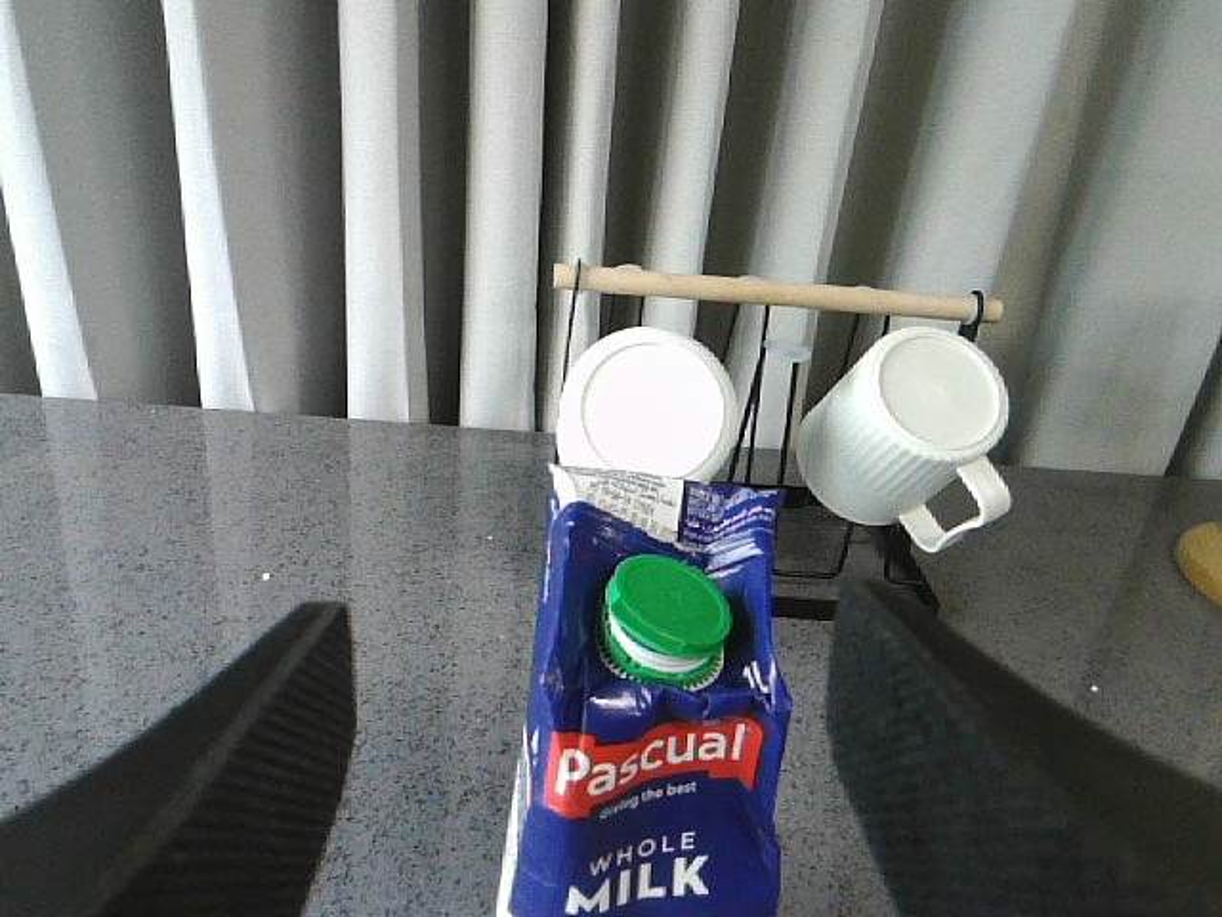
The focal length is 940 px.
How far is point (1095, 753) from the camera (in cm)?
7.5
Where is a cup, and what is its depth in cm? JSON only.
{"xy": [909, 421], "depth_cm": 45.4}
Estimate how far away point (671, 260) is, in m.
0.639
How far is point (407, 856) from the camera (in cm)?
37.5
